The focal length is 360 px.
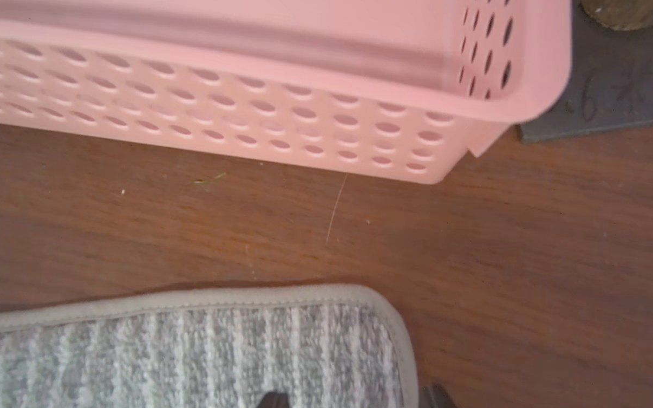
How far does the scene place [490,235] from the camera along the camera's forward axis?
0.17 meters

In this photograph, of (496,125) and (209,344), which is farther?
(209,344)

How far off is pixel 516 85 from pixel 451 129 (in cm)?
2.3

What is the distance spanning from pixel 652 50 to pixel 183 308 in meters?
0.26

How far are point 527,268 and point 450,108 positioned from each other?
101mm

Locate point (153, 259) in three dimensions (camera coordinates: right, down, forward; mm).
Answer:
(-84, 25, 181)

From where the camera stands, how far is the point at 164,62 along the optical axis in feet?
0.35

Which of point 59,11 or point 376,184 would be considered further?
point 59,11

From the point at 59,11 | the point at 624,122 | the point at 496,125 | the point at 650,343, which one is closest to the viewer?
the point at 496,125

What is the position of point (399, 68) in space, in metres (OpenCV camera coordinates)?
(0.038, -0.065, 0.186)

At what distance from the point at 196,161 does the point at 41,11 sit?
12.2 centimetres

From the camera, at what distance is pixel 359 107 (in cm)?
11.3

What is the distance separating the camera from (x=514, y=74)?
104 mm

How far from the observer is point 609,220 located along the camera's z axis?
6.43 inches

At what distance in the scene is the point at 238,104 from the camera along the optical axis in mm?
126

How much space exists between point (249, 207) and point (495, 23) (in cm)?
12.8

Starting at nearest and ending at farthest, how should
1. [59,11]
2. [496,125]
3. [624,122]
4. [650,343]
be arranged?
[496,125], [650,343], [624,122], [59,11]

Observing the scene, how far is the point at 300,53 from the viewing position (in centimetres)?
19.1

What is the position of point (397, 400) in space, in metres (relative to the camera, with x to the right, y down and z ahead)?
(0.029, 0.075, 0.150)

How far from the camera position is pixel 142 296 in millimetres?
172

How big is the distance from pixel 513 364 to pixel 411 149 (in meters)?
0.10

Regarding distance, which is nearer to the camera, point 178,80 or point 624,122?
point 178,80

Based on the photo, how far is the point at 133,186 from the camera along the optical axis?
19.1 cm
